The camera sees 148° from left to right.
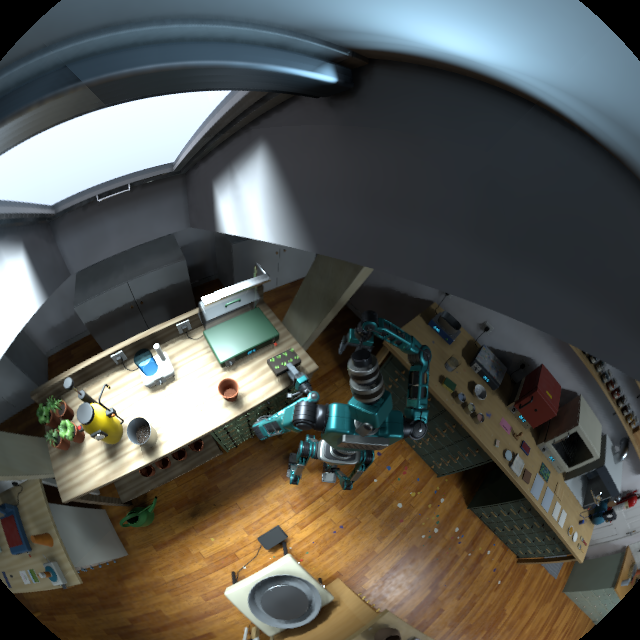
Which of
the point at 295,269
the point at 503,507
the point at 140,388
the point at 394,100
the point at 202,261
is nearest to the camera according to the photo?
the point at 394,100

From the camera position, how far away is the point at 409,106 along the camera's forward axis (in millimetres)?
287

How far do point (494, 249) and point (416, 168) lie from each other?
0.18 meters

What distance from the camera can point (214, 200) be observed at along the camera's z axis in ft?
3.64

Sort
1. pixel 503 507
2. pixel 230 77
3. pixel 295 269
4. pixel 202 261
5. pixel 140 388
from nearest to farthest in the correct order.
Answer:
pixel 230 77, pixel 140 388, pixel 503 507, pixel 202 261, pixel 295 269

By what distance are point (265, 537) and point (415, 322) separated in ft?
6.45

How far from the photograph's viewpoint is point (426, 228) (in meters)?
0.38

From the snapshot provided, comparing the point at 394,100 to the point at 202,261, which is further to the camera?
the point at 202,261

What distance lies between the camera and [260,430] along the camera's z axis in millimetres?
999

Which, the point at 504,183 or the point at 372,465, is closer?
the point at 504,183

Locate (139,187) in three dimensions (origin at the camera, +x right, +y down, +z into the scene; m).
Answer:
(-1.264, -0.928, 1.238)

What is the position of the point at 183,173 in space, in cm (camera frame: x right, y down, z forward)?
(-99.1, -106.4, 139.2)

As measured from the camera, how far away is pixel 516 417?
135.6 cm

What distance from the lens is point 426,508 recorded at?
1.59 metres

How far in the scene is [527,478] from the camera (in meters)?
1.03

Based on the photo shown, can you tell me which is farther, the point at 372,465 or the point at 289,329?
the point at 372,465

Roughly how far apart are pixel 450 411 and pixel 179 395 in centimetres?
161.5

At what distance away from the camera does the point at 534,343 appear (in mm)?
1390

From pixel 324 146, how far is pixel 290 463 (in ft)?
6.21

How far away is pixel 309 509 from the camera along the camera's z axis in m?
1.51

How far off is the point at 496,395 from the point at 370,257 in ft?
5.58

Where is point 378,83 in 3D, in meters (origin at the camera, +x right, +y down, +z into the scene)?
(0.107, -0.431, 0.296)

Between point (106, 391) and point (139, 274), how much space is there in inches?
41.31
